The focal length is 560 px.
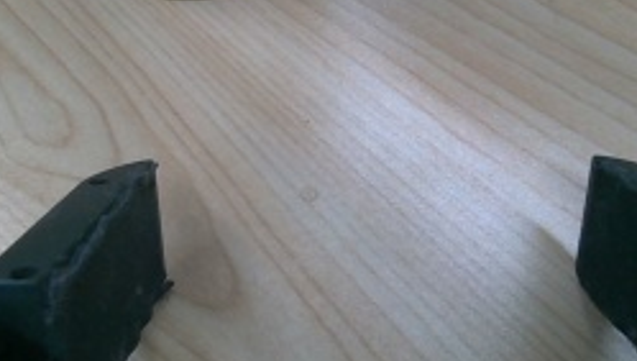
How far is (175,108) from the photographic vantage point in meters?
0.119

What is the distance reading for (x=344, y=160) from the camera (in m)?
0.113

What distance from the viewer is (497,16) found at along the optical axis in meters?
0.130

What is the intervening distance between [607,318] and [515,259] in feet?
0.058

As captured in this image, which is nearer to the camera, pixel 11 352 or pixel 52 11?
pixel 11 352

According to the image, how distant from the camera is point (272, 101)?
120 mm

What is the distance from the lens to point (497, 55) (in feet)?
0.411

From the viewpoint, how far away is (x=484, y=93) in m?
0.120

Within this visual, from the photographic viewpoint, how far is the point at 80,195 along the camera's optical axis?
7.1 cm

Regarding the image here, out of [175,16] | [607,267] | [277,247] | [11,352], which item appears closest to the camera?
[11,352]

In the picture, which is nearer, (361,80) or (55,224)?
(55,224)

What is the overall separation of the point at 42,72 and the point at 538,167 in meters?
0.109

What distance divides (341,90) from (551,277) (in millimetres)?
56

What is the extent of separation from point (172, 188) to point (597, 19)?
10.5cm

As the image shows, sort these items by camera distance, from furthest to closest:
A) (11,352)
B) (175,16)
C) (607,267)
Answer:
(175,16) > (607,267) > (11,352)

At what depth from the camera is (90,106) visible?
0.390ft

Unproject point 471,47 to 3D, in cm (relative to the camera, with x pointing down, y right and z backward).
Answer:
(-3.1, 3.5, -12.6)

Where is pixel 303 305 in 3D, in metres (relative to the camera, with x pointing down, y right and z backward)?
(0.022, -0.003, -0.100)

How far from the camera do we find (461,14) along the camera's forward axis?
131mm

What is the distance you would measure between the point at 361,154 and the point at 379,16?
38mm

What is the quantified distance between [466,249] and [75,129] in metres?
0.083

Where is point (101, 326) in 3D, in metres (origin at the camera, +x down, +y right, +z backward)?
(0.016, -0.024, -0.063)

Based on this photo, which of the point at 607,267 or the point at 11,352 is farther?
the point at 607,267
